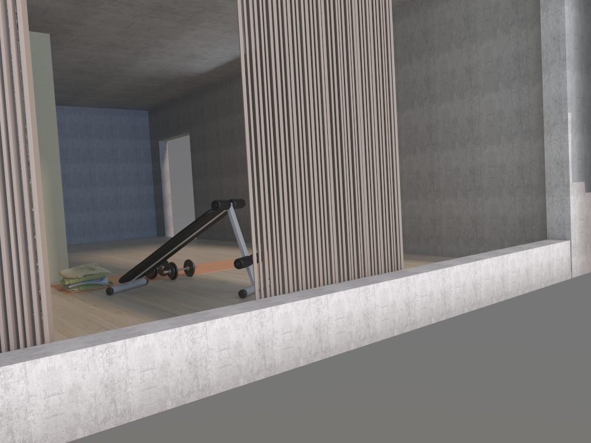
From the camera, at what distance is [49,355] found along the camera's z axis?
5.72 feet

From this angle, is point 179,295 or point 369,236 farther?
point 179,295

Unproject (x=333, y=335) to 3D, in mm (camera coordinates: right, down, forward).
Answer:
(187, 564, 2533)

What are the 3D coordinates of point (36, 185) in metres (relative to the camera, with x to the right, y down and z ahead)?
(-0.96, -0.13, 1.89)

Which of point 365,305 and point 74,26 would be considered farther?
point 74,26

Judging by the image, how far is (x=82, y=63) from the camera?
7230 mm

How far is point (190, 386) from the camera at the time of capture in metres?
2.05

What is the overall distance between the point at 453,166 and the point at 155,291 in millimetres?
3197

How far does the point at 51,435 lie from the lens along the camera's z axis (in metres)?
1.74

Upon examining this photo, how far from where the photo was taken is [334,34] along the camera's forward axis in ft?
9.35

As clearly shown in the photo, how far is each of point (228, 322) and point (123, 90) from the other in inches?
315

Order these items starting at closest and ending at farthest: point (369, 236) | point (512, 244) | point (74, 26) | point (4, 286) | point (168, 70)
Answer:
point (4, 286) → point (369, 236) → point (512, 244) → point (74, 26) → point (168, 70)

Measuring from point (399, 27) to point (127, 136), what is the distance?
712 cm

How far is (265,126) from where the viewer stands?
2.56 meters

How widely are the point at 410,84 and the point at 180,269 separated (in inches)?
125

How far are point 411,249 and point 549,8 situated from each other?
2.74 meters

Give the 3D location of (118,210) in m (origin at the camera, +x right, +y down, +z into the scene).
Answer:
(-3.77, -0.24, 10.87)

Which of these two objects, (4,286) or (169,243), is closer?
(4,286)

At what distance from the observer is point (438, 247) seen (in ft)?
18.1

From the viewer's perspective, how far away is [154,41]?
6.43 m

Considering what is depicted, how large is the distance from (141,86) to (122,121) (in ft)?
7.63

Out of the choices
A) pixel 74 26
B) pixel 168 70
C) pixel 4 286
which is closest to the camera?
pixel 4 286

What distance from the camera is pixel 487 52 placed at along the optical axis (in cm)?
490
